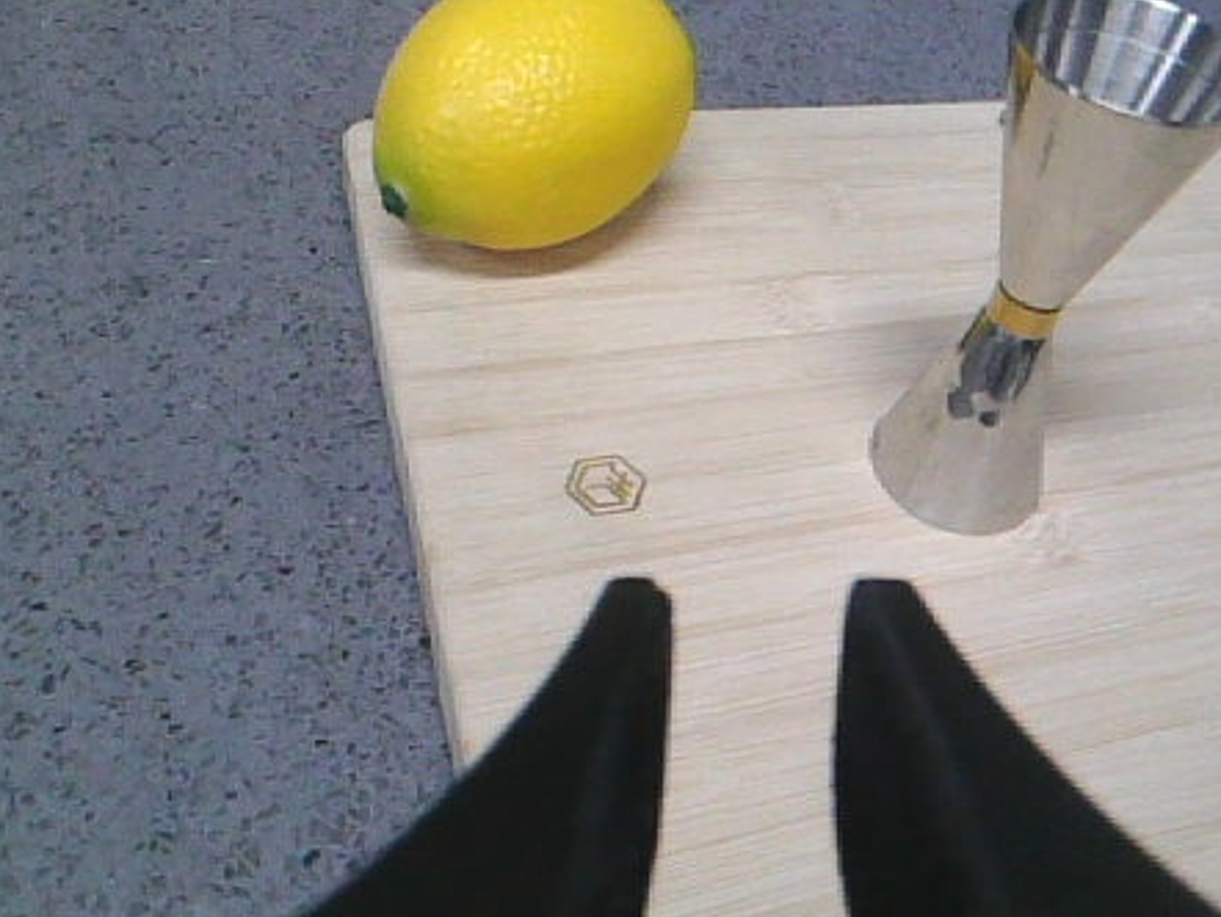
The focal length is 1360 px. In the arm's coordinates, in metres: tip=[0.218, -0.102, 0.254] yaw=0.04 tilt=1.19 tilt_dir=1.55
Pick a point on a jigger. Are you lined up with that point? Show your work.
Jigger: at (1056, 302)
Going straight down, the gripper lands: below the image
Gap right in the image: about 0.076 m
Gap up in the image: about 0.139 m
Image right, in the arm's axes = (cos(yaw), sin(yaw)) = (cos(0.04), sin(0.04)) = (0.999, 0.040)
Image up, in the arm's axes = (-sin(yaw), cos(yaw)) = (-0.040, 0.999)
Move = gap right * image right + gap up * image up = 0.076 * (0.999, 0.040) + 0.139 * (-0.040, 0.999) = (0.070, 0.142) m
Goal = tip + move = (0.218, -0.102) + (0.070, 0.142) = (0.288, 0.040) m
Length of the move = sqrt(0.070^2 + 0.142^2) = 0.158 m
Lined up (within 0.02 m)? 0.158 >= 0.02, so no
